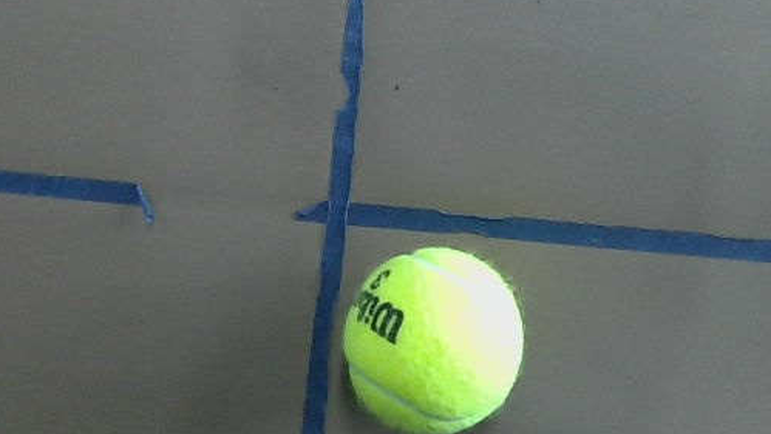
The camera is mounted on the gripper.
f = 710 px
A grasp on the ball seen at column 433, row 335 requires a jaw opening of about 7 centimeters.
